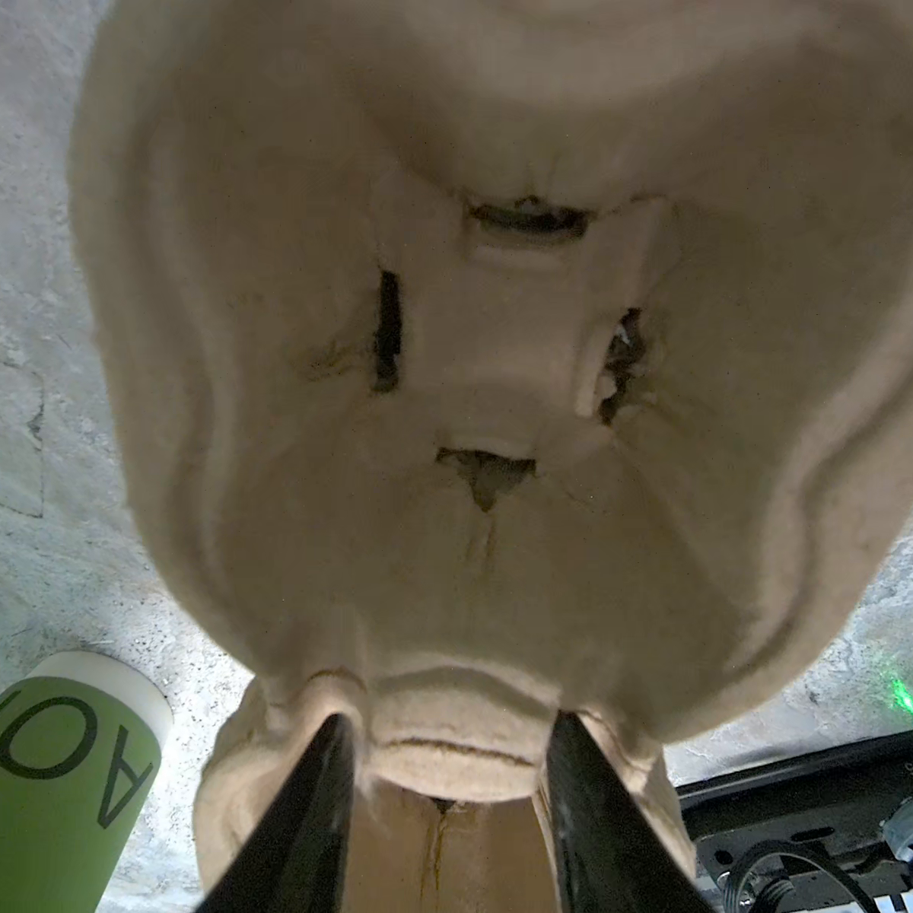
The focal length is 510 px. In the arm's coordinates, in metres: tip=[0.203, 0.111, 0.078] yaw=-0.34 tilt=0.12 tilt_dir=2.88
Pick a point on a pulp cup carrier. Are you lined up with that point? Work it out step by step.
Pulp cup carrier: at (883, 276)
Going straight down, the gripper lands at: (443, 743)
Offset right in the picture ≈ 0.049 m
Offset up in the picture ≈ 0.079 m
Picture right, in the arm's axes = (cos(yaw), sin(yaw)) = (cos(-0.34), sin(-0.34)) = (0.943, -0.333)
Picture up, in the arm's axes = (-sin(yaw), cos(yaw)) = (0.333, 0.943)
Move = offset right × picture right + offset up × picture up = 0.049 × (0.943, -0.333) + 0.079 × (0.333, 0.943) = (0.073, 0.058) m
Goal = tip + move = (0.203, 0.111) + (0.073, 0.058) = (0.276, 0.169) m
Distance to move = √(0.073² + 0.058²) = 0.093 m
Lined up (within 0.02 m)? 0.093 ≥ 0.02, so no
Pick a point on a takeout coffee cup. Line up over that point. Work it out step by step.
Takeout coffee cup: at (14, 807)
Going straight down, the gripper lands at: (443, 743)
Offset right in the picture ≈ -0.135 m
Offset up in the picture ≈ -0.076 m
Picture right, in the arm's axes = (cos(yaw), sin(yaw)) = (cos(-0.34), sin(-0.34)) = (0.943, -0.333)
Picture up, in the arm's axes = (-sin(yaw), cos(yaw)) = (0.333, 0.943)
Move = offset right × picture right + offset up × picture up = -0.135 × (0.943, -0.333) + (-0.076) × (0.333, 0.943) = (-0.153, -0.027) m
Goal = tip + move = (0.203, 0.111) + (-0.153, -0.027) = (0.050, 0.084) m
Distance to move = √((-0.153)² + (-0.027)²) = 0.155 m
Lined up already (within 0.02 m)? 0.155 ≥ 0.02, so no
